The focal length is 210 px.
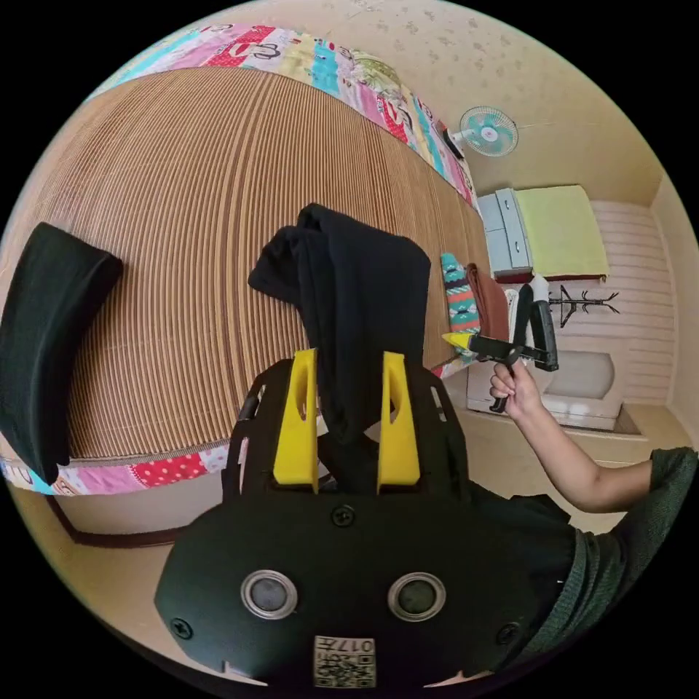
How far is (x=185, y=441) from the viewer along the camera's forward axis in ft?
0.508

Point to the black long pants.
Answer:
(357,306)

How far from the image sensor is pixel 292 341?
22.2cm

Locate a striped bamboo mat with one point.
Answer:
(182, 218)

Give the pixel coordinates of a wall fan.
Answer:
(486, 132)

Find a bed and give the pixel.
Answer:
(182, 466)

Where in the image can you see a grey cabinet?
[502, 233]
